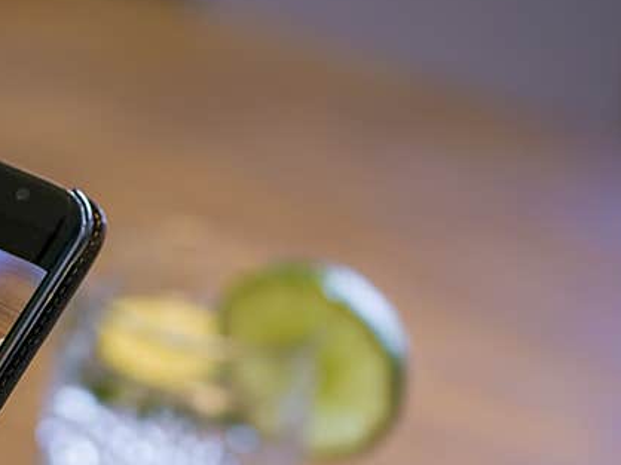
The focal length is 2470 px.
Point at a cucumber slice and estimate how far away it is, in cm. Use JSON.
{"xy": [335, 343], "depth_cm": 78.9}
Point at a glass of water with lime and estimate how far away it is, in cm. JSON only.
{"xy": [199, 440], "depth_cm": 78.8}
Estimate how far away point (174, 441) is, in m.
0.787
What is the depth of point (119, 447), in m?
0.791
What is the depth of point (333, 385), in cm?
80.5
